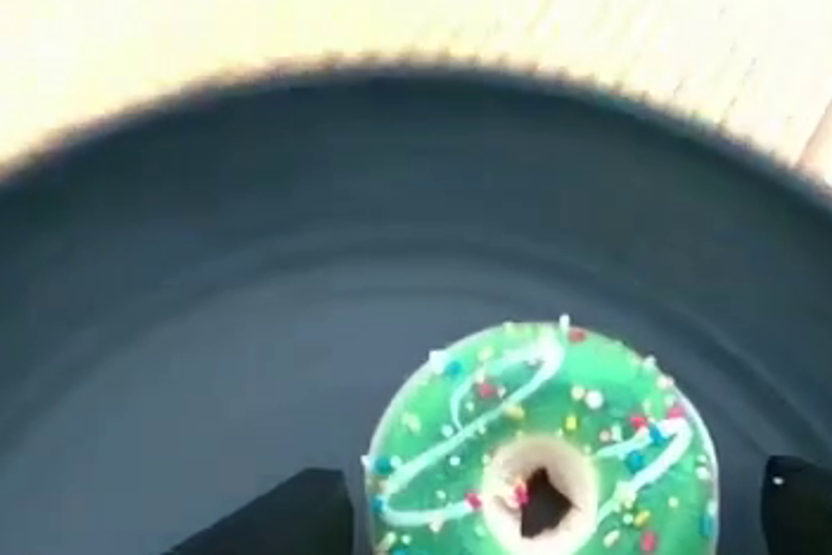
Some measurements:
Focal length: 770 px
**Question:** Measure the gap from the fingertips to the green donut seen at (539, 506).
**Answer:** 9 mm

